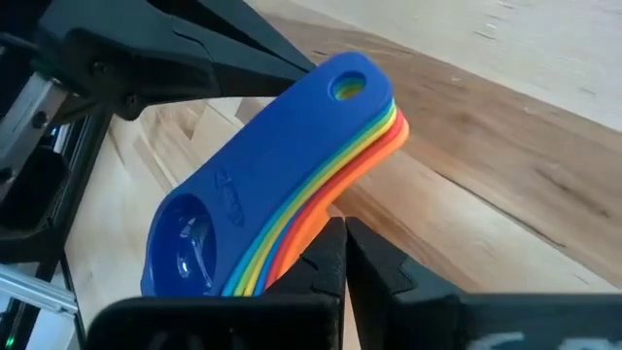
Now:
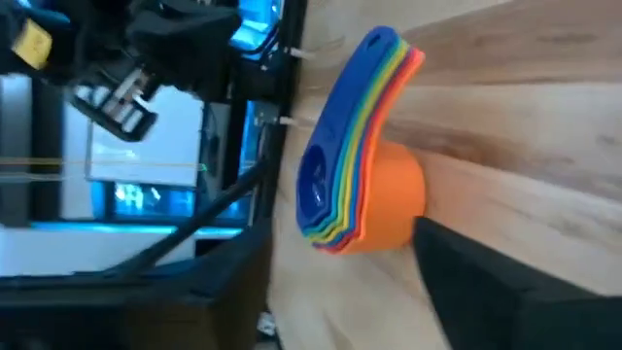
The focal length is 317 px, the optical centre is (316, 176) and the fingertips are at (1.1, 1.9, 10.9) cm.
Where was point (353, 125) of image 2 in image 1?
[279, 212]
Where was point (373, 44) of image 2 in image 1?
[347, 89]
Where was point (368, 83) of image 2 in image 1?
[330, 157]
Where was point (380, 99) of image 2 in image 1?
[329, 180]
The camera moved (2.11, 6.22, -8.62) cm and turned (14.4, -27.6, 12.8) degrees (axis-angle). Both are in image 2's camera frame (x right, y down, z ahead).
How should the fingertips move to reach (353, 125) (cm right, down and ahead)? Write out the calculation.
Same point in image 1: (279, 212)
Lens distortion: small
Without the rotation = (279, 212) rotated by (-14.4, 27.6, -12.8) degrees = (461, 293)
Parallax in y = 293 - 125 = 168 px
Pixels from centre = 293 - 176 = 117 px
Depth = (focal length * move down - pixels from centre * move ahead) / parallax = (317 * 6.22 - 117 * (-8.62)) / 168 = (1971.74 - (-1008.54)) / 168 = 2980.28 / 168 = 17.7 cm
Right of the camera = (x - centre x) * depth / focal length = (353 - 316) * 17.7 / 317 = 2.1 cm
Down from the camera = (y - centre y) * depth / focal length = (125 - 176) * 17.7 / 317 = -2.8 cm
From the fingertips = (right, down, depth) - fingertips = (2.1, -2.8, 17.7) - (1.1, 1.9, 10.9) = (1.0, -4.7, 6.8) cm
Between the fingers? no
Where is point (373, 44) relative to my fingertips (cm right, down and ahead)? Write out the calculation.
Same point in image 1: (347, 89)
Lens distortion: small
Without the rotation = (347, 89) rotated by (-14.4, 27.6, -12.8) degrees = (502, 140)
Parallax in x = 502 - 373 = 129 px
Pixels from centre = 502 - 316 = 186 px
Depth = (focal length * move right - pixels from centre * move ahead) / parallax = (317 * 2.11 - 186 * (-8.62)) / 129 = (668.87 - (-1603.32)) / 129 = 2272.19 / 129 = 17.6 cm
Right of the camera = (x - centre x) * depth / focal length = (373 - 316) * 17.6 / 317 = 3.2 cm
Down from the camera = (y - centre y) * depth / focal length = (44 - 176) * 17.6 / 317 = -7.3 cm
From the fingertips = (right, down, depth) - fingertips = (3.2, -7.3, 17.6) - (1.1, 1.9, 10.9) = (2.1, -9.2, 6.7) cm
Between the fingers? no
